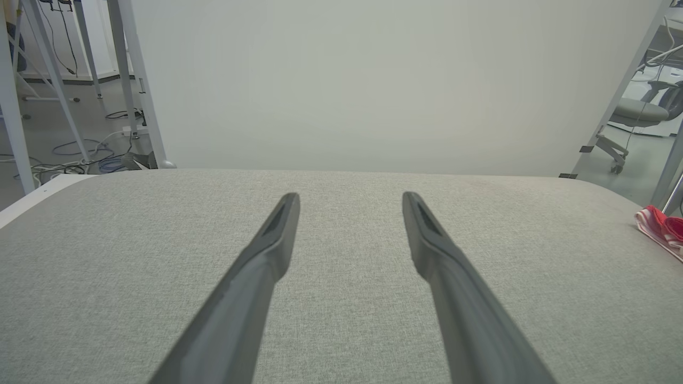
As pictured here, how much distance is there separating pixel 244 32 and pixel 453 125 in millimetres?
551

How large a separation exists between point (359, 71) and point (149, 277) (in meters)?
0.557

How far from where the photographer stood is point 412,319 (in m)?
0.231

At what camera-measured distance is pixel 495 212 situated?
396 millimetres

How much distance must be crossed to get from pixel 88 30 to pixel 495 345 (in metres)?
3.433

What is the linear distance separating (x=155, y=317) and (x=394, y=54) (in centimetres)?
62.4

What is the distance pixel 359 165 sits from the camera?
73.7 centimetres

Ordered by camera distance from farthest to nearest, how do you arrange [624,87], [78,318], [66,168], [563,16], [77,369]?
[66,168], [624,87], [563,16], [78,318], [77,369]

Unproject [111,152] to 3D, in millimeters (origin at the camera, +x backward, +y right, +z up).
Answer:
(-1261, -1138, 150)

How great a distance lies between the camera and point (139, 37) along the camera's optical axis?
553 millimetres

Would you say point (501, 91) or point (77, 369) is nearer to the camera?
point (77, 369)

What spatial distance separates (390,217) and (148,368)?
0.938 ft

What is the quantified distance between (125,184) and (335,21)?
0.502 metres

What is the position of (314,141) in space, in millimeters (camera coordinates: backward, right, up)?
(-698, -71, 110)

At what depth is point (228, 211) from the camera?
339mm

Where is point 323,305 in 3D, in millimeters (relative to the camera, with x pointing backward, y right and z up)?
(-235, -15, -112)

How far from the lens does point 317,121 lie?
26.33 inches

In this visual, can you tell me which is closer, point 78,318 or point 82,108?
point 78,318

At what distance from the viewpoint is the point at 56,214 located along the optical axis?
32.1cm

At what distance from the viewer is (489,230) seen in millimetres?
353

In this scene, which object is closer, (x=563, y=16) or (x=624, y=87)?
(x=563, y=16)

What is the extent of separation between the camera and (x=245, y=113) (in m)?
0.650

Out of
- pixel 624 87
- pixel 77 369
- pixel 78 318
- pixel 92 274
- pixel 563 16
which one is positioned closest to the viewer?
pixel 77 369
